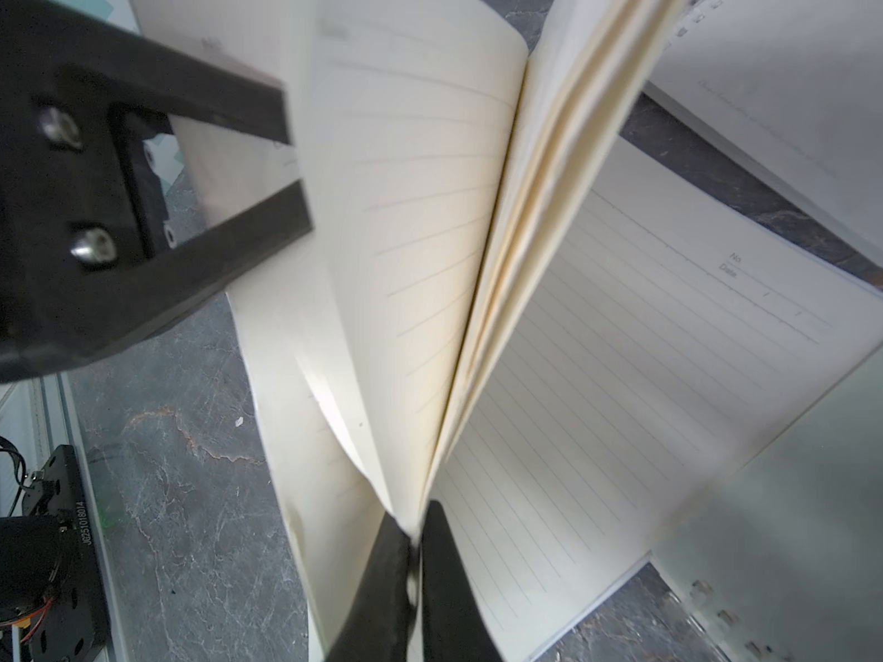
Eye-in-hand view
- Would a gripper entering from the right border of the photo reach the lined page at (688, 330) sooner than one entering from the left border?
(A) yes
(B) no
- A
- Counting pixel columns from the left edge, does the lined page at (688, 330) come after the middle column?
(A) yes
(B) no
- A
